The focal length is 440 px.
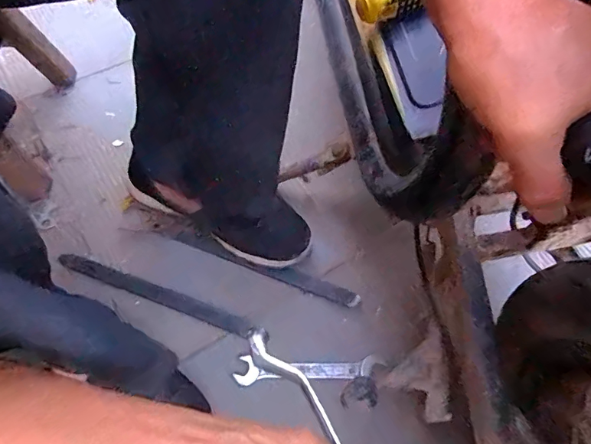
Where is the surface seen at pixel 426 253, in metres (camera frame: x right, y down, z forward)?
(0.142, 0.034, 0.481)

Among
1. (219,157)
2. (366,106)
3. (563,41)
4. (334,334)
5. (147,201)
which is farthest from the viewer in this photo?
(147,201)

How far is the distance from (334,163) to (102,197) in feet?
1.093

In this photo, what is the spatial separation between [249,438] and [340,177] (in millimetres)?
462

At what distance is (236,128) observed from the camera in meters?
0.436

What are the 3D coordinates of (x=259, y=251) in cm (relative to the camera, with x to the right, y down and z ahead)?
(-4.6, 3.7, 55.9)

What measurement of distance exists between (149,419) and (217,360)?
0.305 metres

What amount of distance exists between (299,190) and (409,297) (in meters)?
0.214

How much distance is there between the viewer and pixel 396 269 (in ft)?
1.913

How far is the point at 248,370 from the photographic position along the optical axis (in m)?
0.514

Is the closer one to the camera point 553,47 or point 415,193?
point 553,47

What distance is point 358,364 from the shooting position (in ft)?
1.720

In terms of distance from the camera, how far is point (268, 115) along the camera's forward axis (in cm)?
41.6

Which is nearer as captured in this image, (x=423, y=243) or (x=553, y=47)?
(x=553, y=47)

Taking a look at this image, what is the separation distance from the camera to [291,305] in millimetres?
554

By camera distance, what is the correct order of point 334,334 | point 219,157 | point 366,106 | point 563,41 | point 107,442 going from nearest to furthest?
1. point 563,41
2. point 107,442
3. point 366,106
4. point 219,157
5. point 334,334

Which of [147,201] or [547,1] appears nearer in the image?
[547,1]

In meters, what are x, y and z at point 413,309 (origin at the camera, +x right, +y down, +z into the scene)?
(0.148, 0.110, 0.558)

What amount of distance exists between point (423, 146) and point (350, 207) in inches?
11.80

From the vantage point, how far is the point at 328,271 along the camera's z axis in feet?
1.980

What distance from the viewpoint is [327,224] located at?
2.055 ft

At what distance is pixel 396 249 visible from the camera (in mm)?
590

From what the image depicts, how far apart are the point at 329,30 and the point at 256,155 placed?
16.4 centimetres
